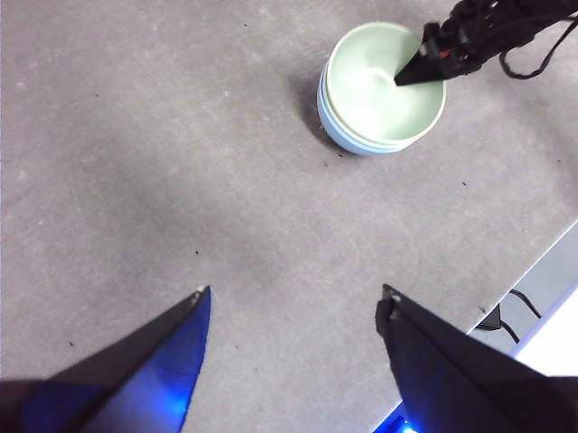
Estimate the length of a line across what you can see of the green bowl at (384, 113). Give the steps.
True size ≈ 14.7 cm
Edge pixels: (350, 30), (412, 142)
Size in the image = √((412 − 350)² + (142 − 30)²) = 128 px
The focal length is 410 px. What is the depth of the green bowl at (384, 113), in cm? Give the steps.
Distance from the camera = focal length × true size ÷ size in the image = 410 × 14.7 ÷ 128 = 47.1 cm
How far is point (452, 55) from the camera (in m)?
0.430
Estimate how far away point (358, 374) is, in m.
0.431
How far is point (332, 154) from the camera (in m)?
0.532
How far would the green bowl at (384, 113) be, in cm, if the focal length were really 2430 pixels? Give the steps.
Distance from the camera = focal length × true size ÷ size in the image = 2430 × 14.7 ÷ 128 = 279.1 cm
